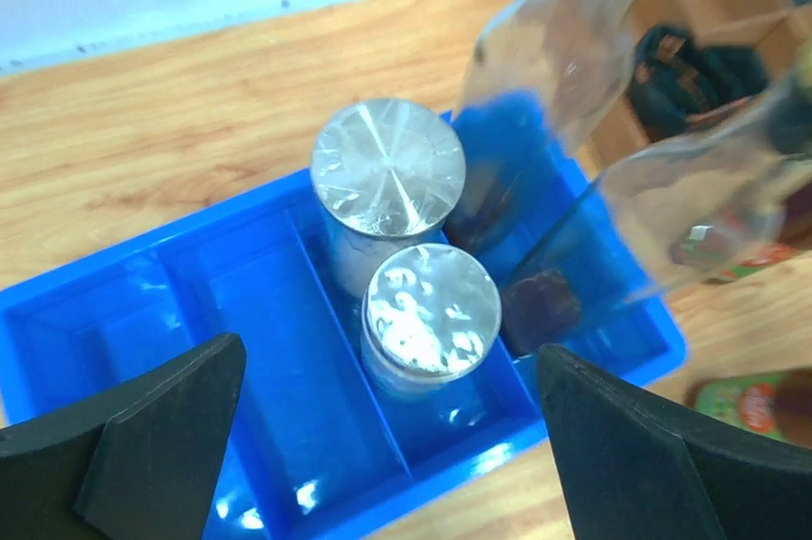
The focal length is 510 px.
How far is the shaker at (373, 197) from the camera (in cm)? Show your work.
Real size ≈ 6.3 cm
Endpoints: (324, 208), (464, 177)
Size in pixels = √((464 − 324)² + (208 − 177)²) = 143 px
Distance from the camera = focal length × real size / size in pixels = 510 × 6.3 / 143 = 22.5 cm
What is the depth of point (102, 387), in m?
0.34
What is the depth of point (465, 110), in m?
0.24
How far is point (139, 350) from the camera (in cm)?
34.9
